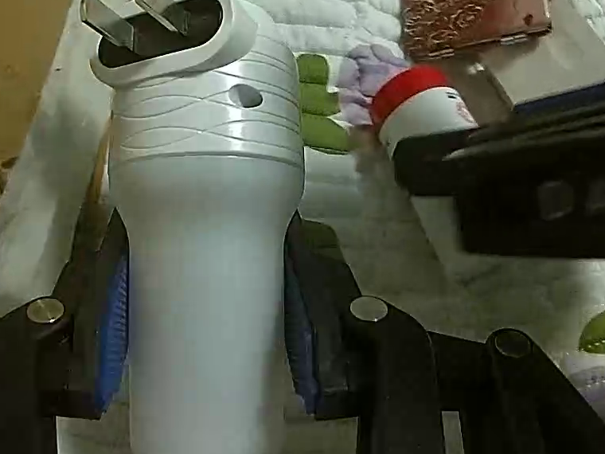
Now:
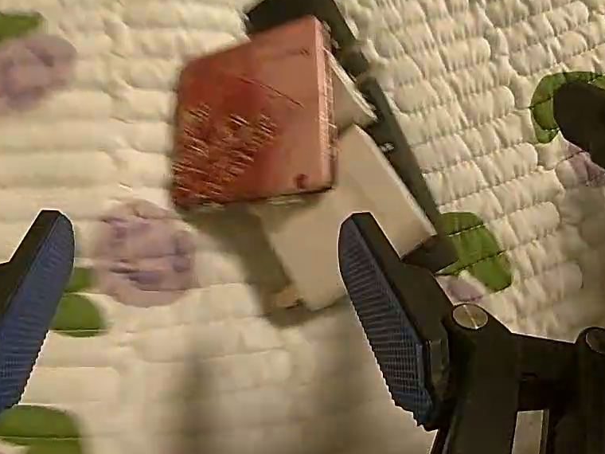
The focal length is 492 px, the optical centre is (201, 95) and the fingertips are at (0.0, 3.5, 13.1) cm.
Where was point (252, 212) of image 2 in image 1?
[480, 56]
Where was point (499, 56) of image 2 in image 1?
out of view
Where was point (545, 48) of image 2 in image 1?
out of view
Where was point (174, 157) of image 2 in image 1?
[404, 16]
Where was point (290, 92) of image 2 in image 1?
out of view
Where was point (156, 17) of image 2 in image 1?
out of view
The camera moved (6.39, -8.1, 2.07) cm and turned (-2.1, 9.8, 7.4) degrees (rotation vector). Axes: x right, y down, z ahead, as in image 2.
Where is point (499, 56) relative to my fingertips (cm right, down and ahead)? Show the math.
Match in image 1: out of view, so can't triangulate
Depth by eye ≈ 20.7 cm
Right of the camera ≈ 14.5 cm
Down from the camera ≈ -1.9 cm
From the fingertips = (right, down, depth) − fingertips = (14.5, -1.9, 20.7) − (0.0, 3.5, 13.1) = (14.5, -5.4, 7.6) cm
Between the fingers? no
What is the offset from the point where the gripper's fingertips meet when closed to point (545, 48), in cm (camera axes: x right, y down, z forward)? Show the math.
Match in image 1: out of view, so can't triangulate
Depth by eye ≈ 19.6 cm
Right of the camera ≈ 16.8 cm
Down from the camera ≈ -2.3 cm
From the fingertips = (right, down, depth) − fingertips = (16.8, -2.3, 19.6) − (0.0, 3.5, 13.1) = (16.8, -5.8, 6.5) cm
Between the fingers? no
